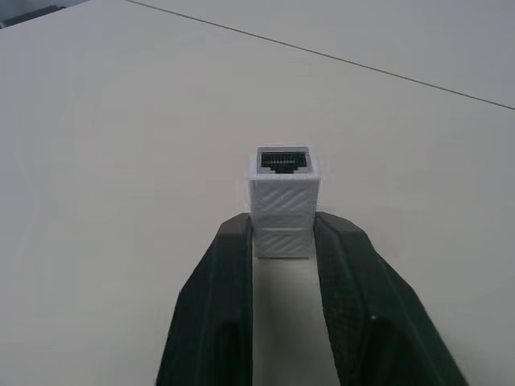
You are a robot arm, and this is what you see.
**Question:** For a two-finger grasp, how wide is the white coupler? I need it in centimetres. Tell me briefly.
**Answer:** Somewhere near 1.9 cm.

